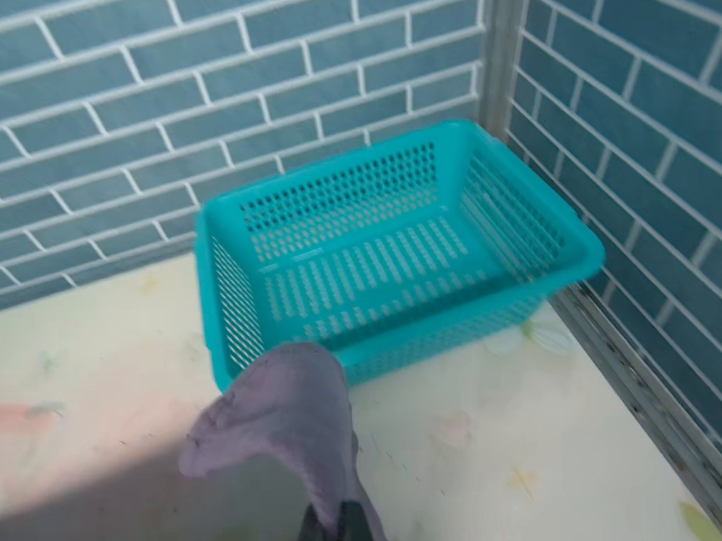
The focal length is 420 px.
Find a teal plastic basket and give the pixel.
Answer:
[435, 337]

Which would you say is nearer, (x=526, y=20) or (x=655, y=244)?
(x=655, y=244)

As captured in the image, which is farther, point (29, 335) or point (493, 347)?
point (29, 335)

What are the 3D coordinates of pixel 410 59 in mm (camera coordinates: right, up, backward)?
(61, 247, -543)

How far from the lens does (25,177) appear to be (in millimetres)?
489

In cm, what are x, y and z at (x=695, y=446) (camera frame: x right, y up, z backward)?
(31.6, -15.7, -42.6)

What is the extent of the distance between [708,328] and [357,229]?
14.48 inches

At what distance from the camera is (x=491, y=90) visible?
58.6 cm

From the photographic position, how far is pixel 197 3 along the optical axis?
0.43 metres

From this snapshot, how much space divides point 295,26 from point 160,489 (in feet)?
1.56

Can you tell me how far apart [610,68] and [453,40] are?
0.638ft

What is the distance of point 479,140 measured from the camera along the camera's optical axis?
1.689 ft

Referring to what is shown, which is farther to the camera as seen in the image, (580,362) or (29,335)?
(29,335)

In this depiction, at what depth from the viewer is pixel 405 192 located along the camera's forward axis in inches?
22.46

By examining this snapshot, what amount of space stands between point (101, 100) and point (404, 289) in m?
0.40

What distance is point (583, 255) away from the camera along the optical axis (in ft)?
1.29

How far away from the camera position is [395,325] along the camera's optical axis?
48.3 cm

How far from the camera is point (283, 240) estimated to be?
0.55 metres
